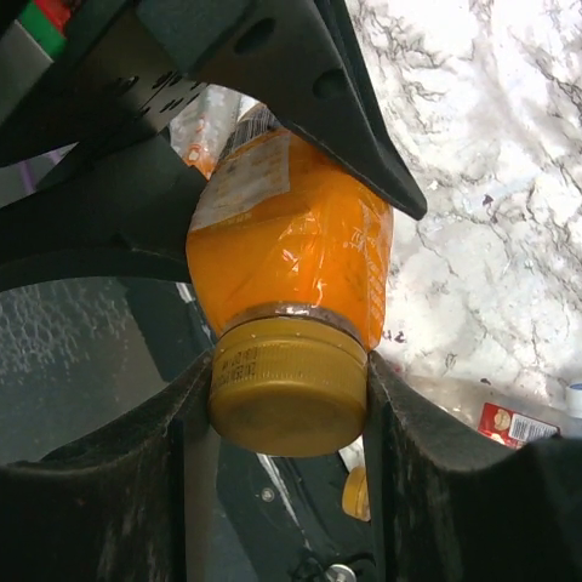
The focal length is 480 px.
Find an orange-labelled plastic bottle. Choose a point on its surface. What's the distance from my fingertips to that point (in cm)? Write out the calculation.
Where the fingertips would meet: pixel (297, 357), depth ~ 14.9 cm
Orange-labelled plastic bottle: pixel (290, 239), depth ~ 12.1 cm
Ahead = object depth - fingertip depth = 12.1 - 14.9 = -2.8 cm
Right of the fingertips ~ -0.1 cm
Down from the fingertips ~ -3.4 cm
Distance = sqrt(ahead**2 + right**2 + down**2) = sqrt((-2.8)**2 + (-0.1)**2 + (-3.4)**2) = 4.4 cm
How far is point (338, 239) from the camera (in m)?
0.124
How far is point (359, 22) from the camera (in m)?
0.409
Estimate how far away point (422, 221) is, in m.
0.405
